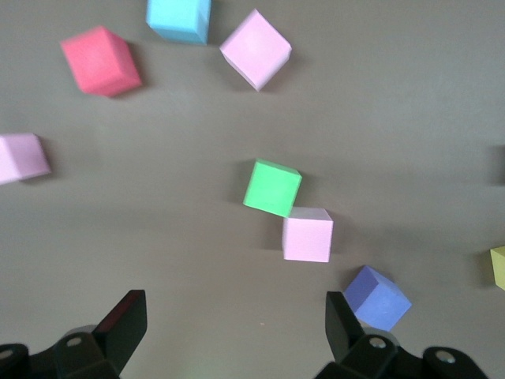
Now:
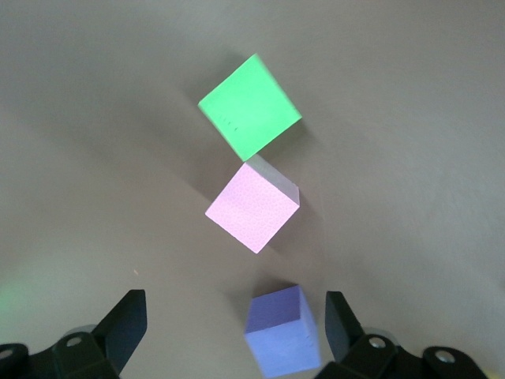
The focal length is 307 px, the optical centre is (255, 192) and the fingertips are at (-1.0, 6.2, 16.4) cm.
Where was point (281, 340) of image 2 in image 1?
[378, 304]
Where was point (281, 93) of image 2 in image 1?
[282, 170]
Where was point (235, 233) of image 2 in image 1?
[307, 258]
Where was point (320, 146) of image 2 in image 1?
[321, 178]
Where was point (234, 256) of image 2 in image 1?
[315, 272]
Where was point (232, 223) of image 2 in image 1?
[302, 254]
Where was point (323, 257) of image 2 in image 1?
[367, 238]
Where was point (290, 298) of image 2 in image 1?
[366, 275]
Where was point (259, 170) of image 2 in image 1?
[297, 215]
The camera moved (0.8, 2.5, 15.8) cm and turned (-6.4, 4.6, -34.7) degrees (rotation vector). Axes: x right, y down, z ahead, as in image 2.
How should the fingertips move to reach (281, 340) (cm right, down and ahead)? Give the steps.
Match in image 1: (378, 304)
Lens distortion: small
Without the rotation = (378, 304) rotated by (6.4, -4.6, 34.7) degrees = (277, 306)
Shift in y = 306 - 340 = -34 px
Pixels from centre = 306 - 192 = 114 px
Depth = (focal length * move down - pixels from centre * move ahead) / shift = (307 * 2.5 - 114 * 15.8) / (-34) = (767.5 - 1801.2) / (-34) = -1033.7 / (-34) = 30.4 cm
Right of the camera ~ 2.7 cm
Down from the camera ~ 14.7 cm
Offset = (right, down, depth) - fingertips = (2.7, 14.7, 30.4) - (-1.0, 6.2, 16.4) = (3.7, 8.5, 14.0) cm
Between the fingers? no
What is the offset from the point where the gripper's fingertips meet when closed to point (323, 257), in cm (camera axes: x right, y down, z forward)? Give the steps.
Match in image 1: (367, 238)
Lens distortion: small, but the shift is too small to rely on once the turn is undone
Depth by eye ~ 33.8 cm
Right of the camera = (x - centre x) * depth / focal length = (323 - 255) * 33.8 / 307 = 7.5 cm
Down from the camera = (y - centre y) * depth / focal length = (257 - 192) * 33.8 / 307 = 7.2 cm
Offset = (right, down, depth) - fingertips = (7.5, 7.2, 33.8) - (-1.0, 6.2, 16.4) = (8.5, 1.0, 17.4) cm
Between the fingers? no
